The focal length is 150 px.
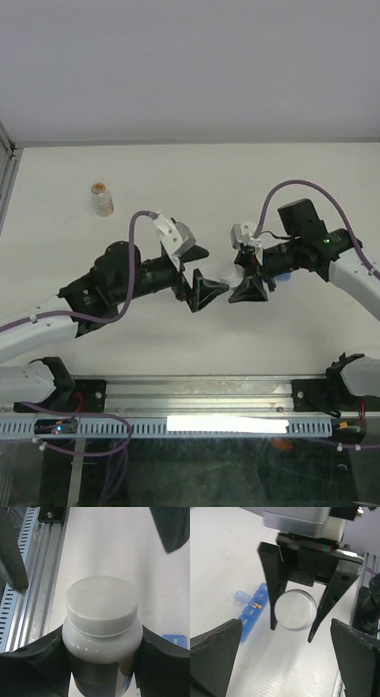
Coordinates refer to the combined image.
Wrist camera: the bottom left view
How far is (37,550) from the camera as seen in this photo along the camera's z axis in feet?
1.274

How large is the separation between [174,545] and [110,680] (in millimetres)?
90

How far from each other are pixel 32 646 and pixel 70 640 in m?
0.020

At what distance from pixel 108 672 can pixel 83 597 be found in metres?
0.045

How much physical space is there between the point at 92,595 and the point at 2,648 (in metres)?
0.333

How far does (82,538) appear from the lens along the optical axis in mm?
371

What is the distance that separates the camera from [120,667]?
8.7 centimetres

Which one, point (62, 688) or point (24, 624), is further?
point (24, 624)

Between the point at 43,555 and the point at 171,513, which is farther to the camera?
the point at 43,555

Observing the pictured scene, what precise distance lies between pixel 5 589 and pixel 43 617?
0.412 feet

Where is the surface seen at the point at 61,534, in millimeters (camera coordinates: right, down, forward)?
(-84, -166, 388)

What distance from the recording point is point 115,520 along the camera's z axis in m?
0.368

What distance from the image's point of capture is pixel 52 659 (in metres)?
0.085

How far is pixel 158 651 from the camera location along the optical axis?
6.5 cm

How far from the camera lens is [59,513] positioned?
0.397m

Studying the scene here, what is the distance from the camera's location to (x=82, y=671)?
93mm

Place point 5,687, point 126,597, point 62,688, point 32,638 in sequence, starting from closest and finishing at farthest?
point 5,687 → point 126,597 → point 62,688 → point 32,638

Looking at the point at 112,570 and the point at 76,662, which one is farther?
the point at 112,570

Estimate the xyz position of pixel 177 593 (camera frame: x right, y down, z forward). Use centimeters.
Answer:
(16.3, -1.7, 29.3)

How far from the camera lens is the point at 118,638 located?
0.254 ft

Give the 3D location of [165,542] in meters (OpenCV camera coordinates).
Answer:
(0.045, -0.038, 0.096)

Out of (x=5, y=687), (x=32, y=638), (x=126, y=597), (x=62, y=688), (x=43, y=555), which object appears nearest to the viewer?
(x=5, y=687)
